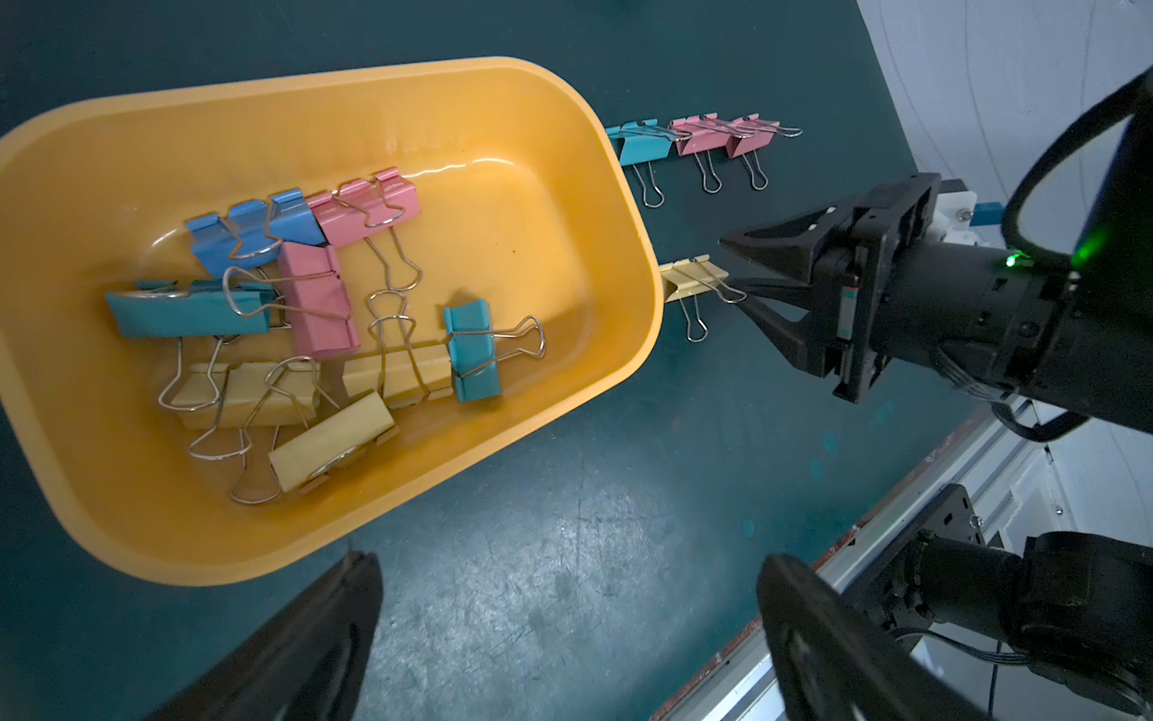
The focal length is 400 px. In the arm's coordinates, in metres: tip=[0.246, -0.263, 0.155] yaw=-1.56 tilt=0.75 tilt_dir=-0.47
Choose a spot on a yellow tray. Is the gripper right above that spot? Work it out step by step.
Yellow tray: at (526, 234)
Where the gripper would land: (469, 493)
Gap right in the image ~ 0.029 m
Gap up in the image ~ 0.146 m
Image right, in the arm's axes = (cos(yaw), sin(yaw)) = (cos(-1.56), sin(-1.56)) = (0.011, -1.000)
Image up, in the arm's axes = (-sin(yaw), cos(yaw)) = (1.000, 0.011)
Move = gap right * image right + gap up * image up = 0.029 * (0.011, -1.000) + 0.146 * (1.000, 0.011) = (0.146, -0.027) m
Goal = tip + move = (0.246, -0.263) + (0.146, -0.027) = (0.392, -0.290) m
Distance to move = sqrt(0.146**2 + (-0.027)**2) = 0.148 m
Lined up (within 0.02 m)? 0.148 >= 0.02, so no
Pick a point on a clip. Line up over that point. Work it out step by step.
Clip: at (158, 311)
Where the gripper would land: (469, 493)
Gap right in the image ~ -0.132 m
Gap up in the image ~ 0.077 m
Image right, in the arm's axes = (cos(yaw), sin(yaw)) = (cos(-1.56), sin(-1.56)) = (0.011, -1.000)
Image up, in the arm's axes = (-sin(yaw), cos(yaw)) = (1.000, 0.011)
Move = gap right * image right + gap up * image up = -0.132 * (0.011, -1.000) + 0.077 * (1.000, 0.011) = (0.076, 0.133) m
Goal = tip + move = (0.246, -0.263) + (0.076, 0.133) = (0.322, -0.130) m
Distance to move = sqrt(0.076**2 + 0.133**2) = 0.153 m
Already lined up (within 0.02 m)? 0.153 >= 0.02, so no
